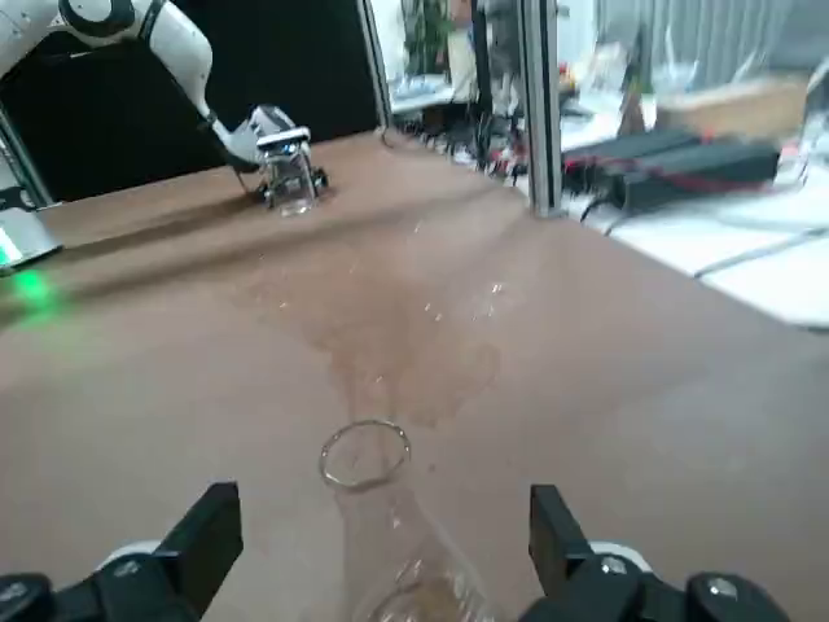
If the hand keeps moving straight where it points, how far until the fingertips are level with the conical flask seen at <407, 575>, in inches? 5.2 inches.
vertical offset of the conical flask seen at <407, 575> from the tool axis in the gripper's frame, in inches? Down: 4.7 inches.
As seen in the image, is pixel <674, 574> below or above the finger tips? Below.
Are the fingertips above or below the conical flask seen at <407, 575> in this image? Above.
